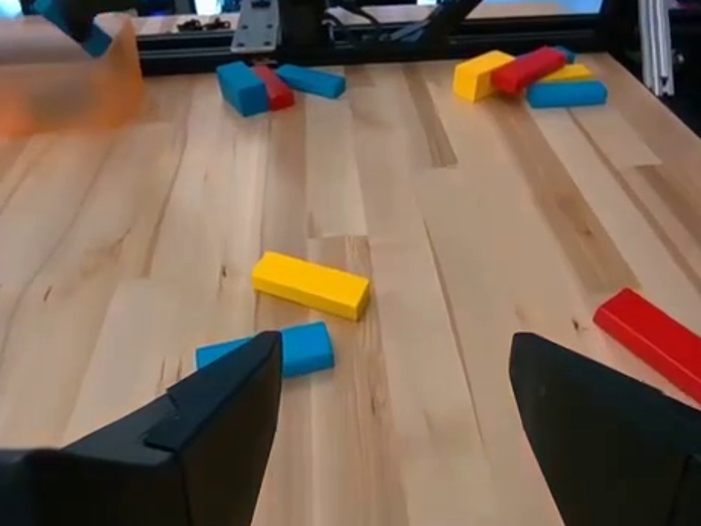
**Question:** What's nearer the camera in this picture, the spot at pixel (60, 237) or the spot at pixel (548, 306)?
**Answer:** The spot at pixel (548, 306).

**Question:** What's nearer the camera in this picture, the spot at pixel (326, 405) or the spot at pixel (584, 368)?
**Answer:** The spot at pixel (584, 368).

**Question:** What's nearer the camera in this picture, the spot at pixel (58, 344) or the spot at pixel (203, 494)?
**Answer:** The spot at pixel (203, 494).

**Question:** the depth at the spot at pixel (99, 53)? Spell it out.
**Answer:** Four hundred fifty-two millimetres.

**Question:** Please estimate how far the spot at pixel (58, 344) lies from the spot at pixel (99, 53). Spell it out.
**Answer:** Two hundred ninety millimetres.

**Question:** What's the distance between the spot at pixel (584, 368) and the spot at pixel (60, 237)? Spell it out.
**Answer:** Three hundred eighty-seven millimetres.

